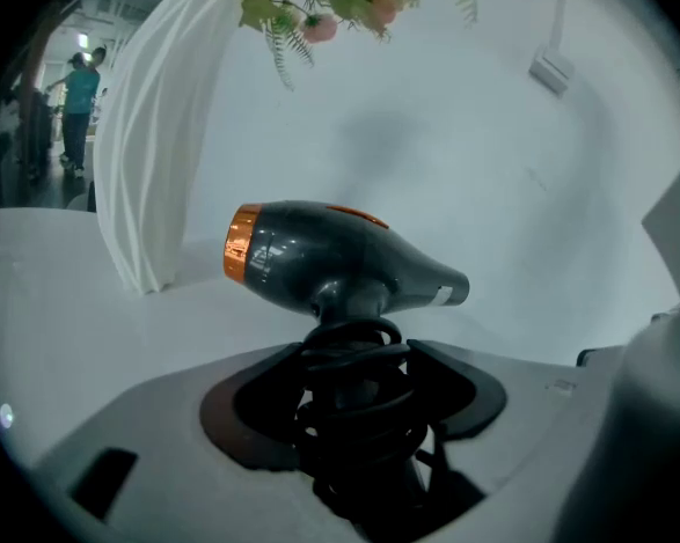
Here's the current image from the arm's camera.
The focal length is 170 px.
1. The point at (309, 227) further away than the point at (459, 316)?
No
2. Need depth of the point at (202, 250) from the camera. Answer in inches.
24 inches
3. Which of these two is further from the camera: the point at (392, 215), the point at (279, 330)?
The point at (279, 330)
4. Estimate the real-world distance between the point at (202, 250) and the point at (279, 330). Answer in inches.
18 inches
